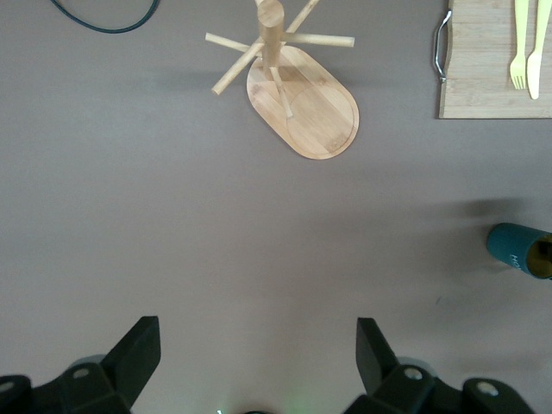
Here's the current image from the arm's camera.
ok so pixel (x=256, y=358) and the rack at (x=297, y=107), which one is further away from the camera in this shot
Pixel (x=256, y=358).

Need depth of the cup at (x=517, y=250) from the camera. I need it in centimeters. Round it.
About 57 centimeters.

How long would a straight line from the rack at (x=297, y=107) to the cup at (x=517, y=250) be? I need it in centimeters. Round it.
About 45 centimeters.

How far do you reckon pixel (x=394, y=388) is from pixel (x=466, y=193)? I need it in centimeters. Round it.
About 63 centimeters.

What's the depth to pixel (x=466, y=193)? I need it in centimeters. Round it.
About 64 centimeters.

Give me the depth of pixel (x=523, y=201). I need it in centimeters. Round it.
About 64 centimeters.

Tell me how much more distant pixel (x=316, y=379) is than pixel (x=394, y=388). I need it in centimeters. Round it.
About 61 centimeters.

